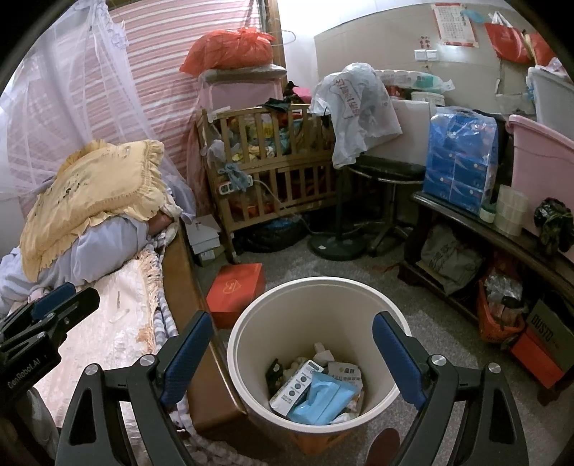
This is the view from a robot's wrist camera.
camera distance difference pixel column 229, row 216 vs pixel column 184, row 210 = 0.304 m
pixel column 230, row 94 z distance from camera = 1.029 m
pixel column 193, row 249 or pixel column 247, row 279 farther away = pixel column 193, row 249
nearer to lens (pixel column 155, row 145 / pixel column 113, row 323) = pixel column 113, row 323
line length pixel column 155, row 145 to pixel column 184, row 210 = 0.294 m
